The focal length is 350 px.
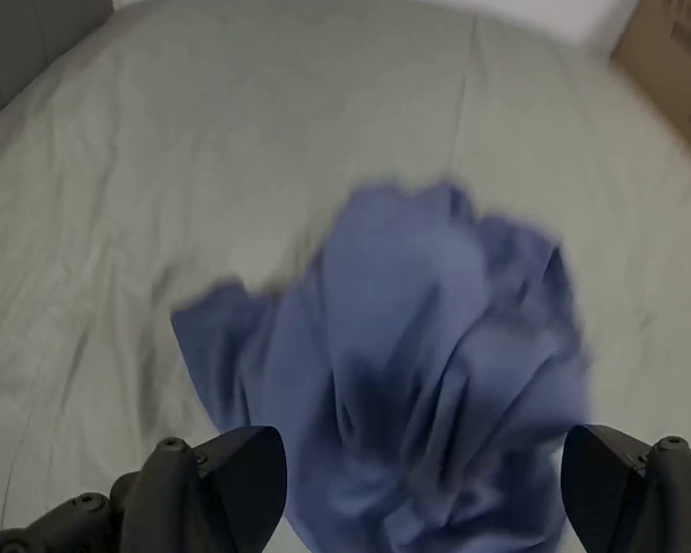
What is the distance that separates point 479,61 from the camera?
0.477 metres

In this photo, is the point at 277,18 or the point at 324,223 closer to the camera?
the point at 324,223

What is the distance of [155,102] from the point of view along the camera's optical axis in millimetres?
355

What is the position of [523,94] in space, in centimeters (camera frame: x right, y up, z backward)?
(25.7, 28.1, -43.3)

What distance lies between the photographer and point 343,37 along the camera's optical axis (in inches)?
18.56

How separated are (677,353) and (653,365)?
0.152 feet

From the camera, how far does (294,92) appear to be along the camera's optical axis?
371mm

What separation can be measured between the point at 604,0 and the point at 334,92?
0.931 m

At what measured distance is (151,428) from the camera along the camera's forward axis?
0.192 metres

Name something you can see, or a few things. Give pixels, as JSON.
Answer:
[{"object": "shirt", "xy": [409, 373]}]

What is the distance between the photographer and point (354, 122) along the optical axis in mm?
346

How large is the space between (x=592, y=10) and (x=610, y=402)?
107.0 centimetres

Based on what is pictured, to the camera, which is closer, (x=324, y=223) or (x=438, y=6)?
(x=324, y=223)

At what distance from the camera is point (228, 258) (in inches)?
10.05

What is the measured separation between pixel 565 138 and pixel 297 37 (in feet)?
1.406

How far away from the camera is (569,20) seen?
2.190 ft

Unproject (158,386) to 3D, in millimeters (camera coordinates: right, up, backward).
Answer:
(-125, -70, -205)

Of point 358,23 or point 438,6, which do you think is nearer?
point 358,23
